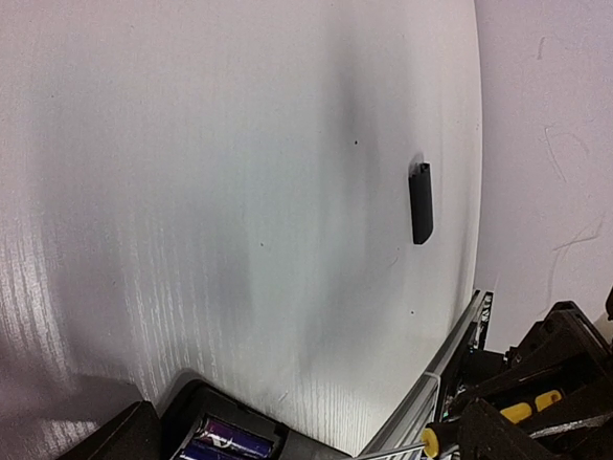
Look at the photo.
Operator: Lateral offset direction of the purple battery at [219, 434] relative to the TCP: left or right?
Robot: left
